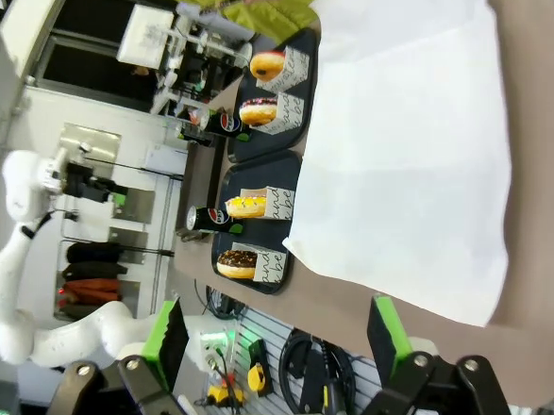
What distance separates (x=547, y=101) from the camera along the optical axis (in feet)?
0.803

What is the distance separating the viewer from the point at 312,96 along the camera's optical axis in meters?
0.590

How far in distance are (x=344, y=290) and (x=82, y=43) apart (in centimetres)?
413.4

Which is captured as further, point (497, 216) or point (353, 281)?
point (353, 281)

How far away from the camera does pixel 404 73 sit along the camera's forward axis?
0.399 meters

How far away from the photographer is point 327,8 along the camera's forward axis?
0.504m

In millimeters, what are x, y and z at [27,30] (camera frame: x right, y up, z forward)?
(-2775, 1996, 2718)

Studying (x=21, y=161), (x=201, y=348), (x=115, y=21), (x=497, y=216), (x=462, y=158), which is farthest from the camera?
(x=115, y=21)

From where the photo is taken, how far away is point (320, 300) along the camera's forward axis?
0.489 meters

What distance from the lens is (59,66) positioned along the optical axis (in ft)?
10.192

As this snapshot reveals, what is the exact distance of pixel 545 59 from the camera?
244 millimetres

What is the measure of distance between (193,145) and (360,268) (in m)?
0.916

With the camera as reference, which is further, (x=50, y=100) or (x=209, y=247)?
(x=50, y=100)

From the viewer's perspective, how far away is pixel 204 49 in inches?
97.45

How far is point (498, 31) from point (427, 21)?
0.104 meters

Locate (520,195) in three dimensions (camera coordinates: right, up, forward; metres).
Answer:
(0.231, 0.011, 0.267)

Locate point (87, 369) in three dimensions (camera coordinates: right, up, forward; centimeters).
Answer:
(-6.5, -5.6, 9.6)

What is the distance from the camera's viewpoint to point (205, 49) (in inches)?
97.81

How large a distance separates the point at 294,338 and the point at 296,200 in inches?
15.17

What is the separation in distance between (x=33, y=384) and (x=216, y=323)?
3730 millimetres

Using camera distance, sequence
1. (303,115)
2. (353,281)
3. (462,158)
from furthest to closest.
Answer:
(303,115) > (353,281) > (462,158)

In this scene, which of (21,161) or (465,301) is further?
(21,161)

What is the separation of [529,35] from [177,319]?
40.8 centimetres
